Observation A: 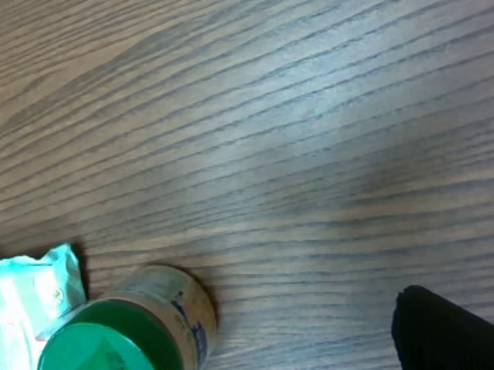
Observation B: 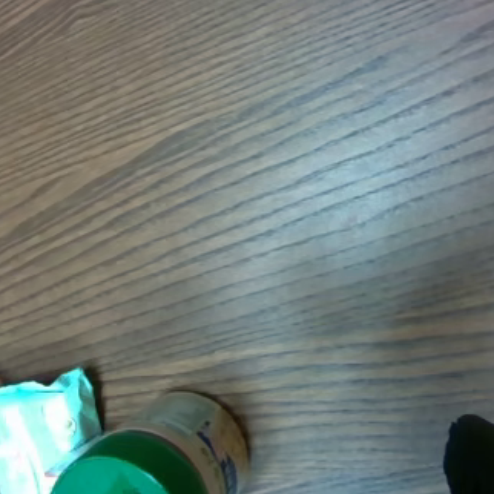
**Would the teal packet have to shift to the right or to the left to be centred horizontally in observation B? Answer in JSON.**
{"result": "right"}

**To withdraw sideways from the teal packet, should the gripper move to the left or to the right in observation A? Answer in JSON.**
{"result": "right"}

